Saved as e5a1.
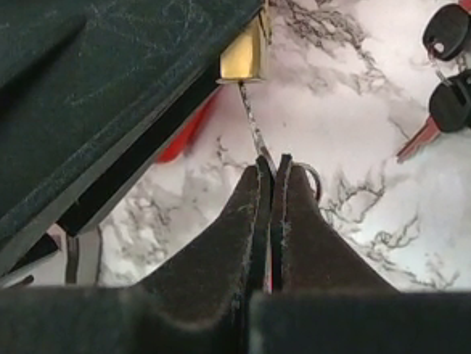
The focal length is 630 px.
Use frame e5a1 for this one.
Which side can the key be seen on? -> Right
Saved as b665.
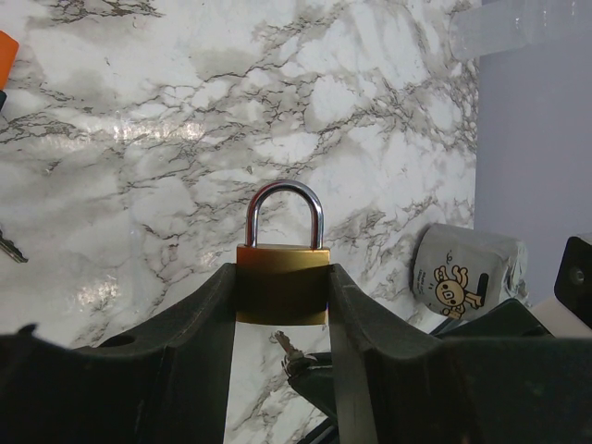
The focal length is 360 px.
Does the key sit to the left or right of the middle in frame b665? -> Left
